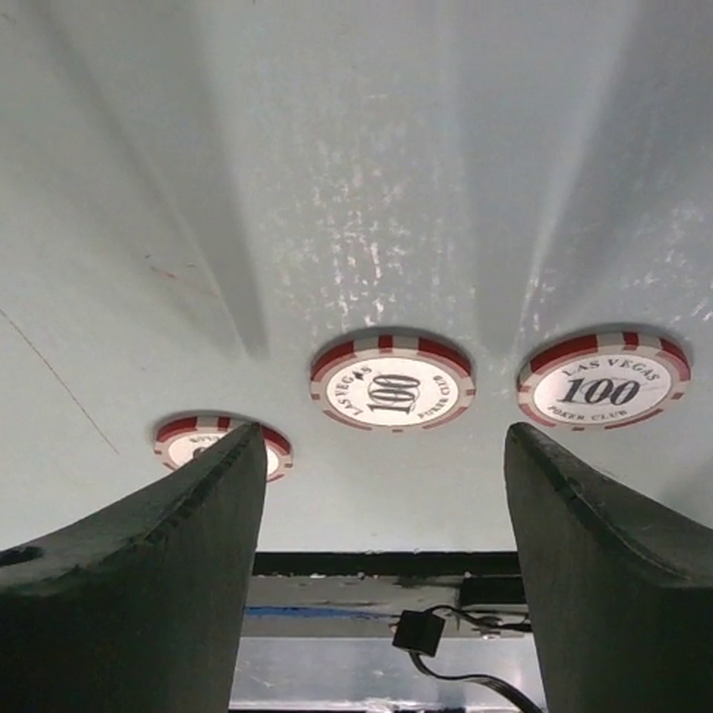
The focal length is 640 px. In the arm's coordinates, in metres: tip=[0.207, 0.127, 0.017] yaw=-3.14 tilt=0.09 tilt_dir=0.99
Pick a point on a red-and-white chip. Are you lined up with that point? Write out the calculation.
Red-and-white chip: at (600, 379)
Where the gripper would land: (385, 391)
Error right in the image ~ 0.050 m
Error up in the image ~ 0.007 m
Image right, in the arm's axes = (cos(yaw), sin(yaw)) = (cos(-3.14), sin(-3.14)) = (-1.000, -0.002)
Image up, in the arm's axes = (-sin(yaw), cos(yaw)) = (0.002, -1.000)
Move = error right * image right + error up * image up = 0.050 * (-1.000, -0.002) + 0.007 * (0.002, -1.000) = (-0.050, -0.007) m
Target = tip + move = (0.207, 0.127) + (-0.050, -0.007) = (0.157, 0.120) m
Distance to move = sqrt((-0.050)**2 + (-0.007)**2) = 0.050 m
Lined up (within 0.02 m)? 0.050 >= 0.02, so no
